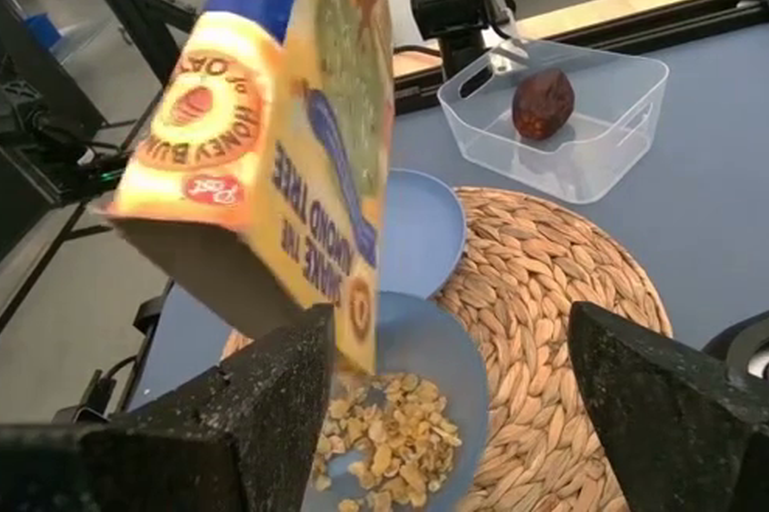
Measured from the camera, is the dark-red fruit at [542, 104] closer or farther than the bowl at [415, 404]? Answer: farther
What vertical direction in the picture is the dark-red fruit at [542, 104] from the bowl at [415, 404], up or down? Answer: up
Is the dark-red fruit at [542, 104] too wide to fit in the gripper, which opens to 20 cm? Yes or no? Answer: no
